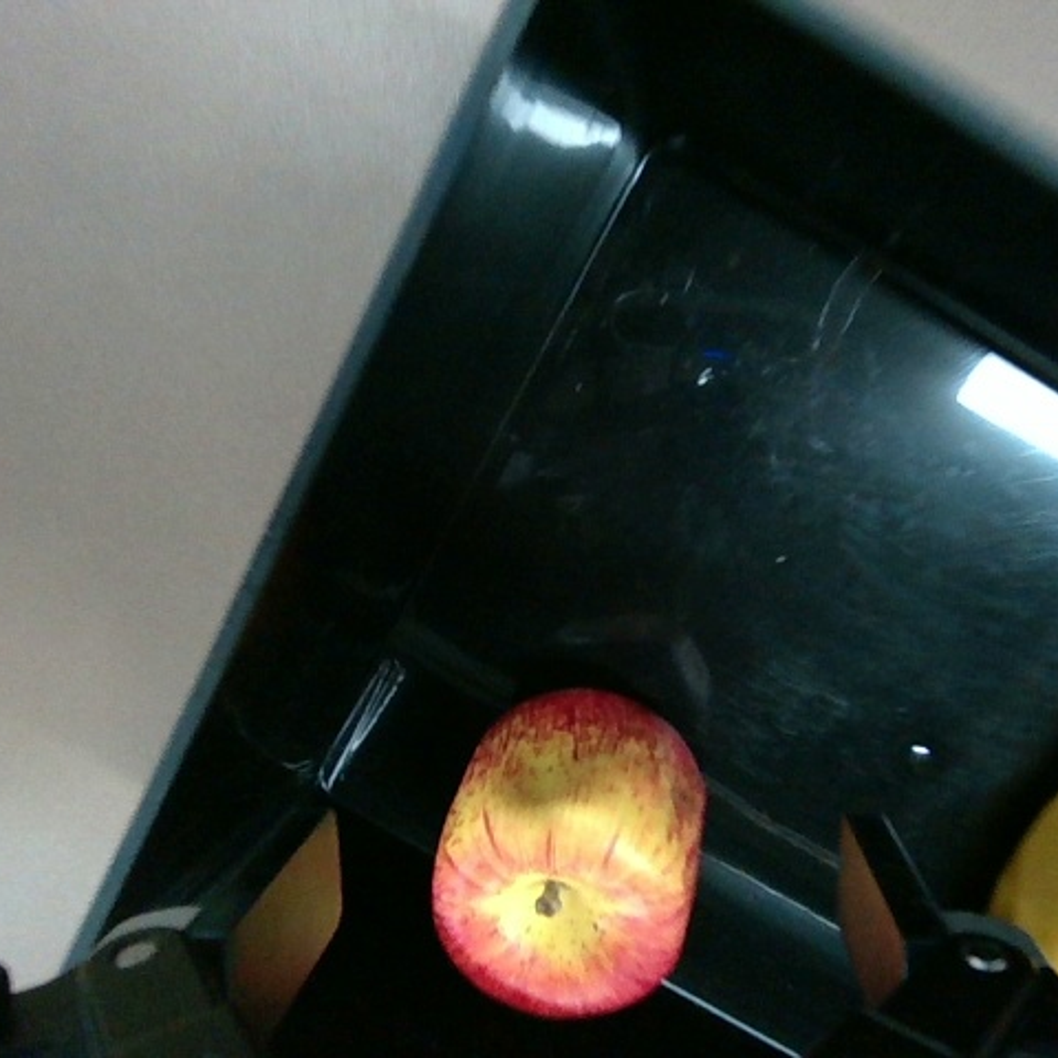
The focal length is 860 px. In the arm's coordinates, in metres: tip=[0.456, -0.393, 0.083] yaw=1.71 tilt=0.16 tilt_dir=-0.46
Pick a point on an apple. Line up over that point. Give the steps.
Apple: at (569, 851)
Where the gripper would land: (614, 761)
Error right in the picture ≈ -0.009 m
Error up in the picture ≈ -0.015 m
Picture right, in the arm's axes = (cos(yaw), sin(yaw)) = (cos(1.71), sin(1.71)) = (-0.139, 0.990)
Picture up, in the arm's axes = (-sin(yaw), cos(yaw)) = (-0.990, -0.139)
Move = error right × picture right + error up × picture up = -0.009 × (-0.139, 0.990) + (-0.015) × (-0.990, -0.139) = (0.016, -0.007) m
New position = tip + move = (0.456, -0.393) + (0.016, -0.007) = (0.472, -0.400) m
Distance to move = √(0.016² + (-0.007)²) = 0.017 m
Lined up to begin with (within 0.02 m)? 0.017 < 0.02, so yes
